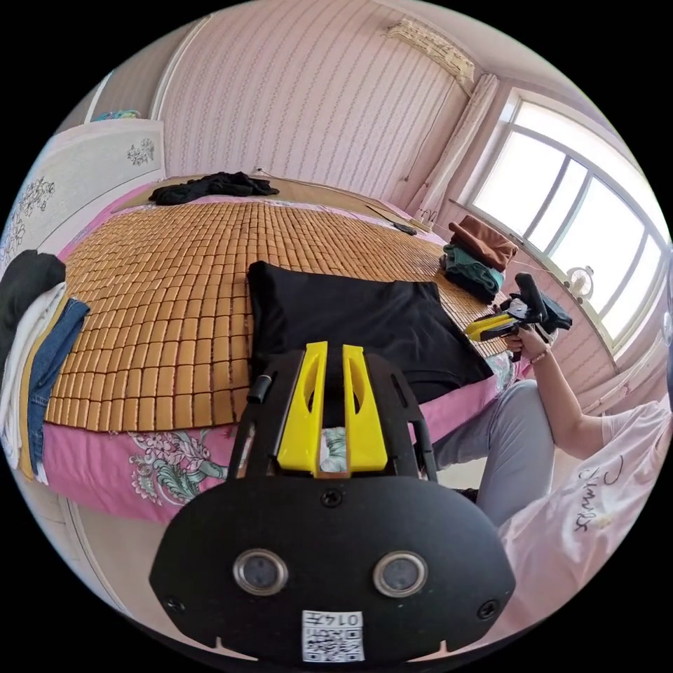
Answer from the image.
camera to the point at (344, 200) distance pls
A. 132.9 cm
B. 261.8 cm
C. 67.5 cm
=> A. 132.9 cm
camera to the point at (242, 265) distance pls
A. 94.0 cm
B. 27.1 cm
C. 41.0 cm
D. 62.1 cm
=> C. 41.0 cm
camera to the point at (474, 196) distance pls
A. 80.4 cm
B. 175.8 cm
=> B. 175.8 cm
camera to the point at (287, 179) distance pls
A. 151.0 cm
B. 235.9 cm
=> A. 151.0 cm
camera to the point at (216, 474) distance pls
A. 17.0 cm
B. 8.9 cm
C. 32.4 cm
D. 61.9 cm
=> A. 17.0 cm
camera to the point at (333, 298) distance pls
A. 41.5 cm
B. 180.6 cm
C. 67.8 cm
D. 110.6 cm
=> A. 41.5 cm
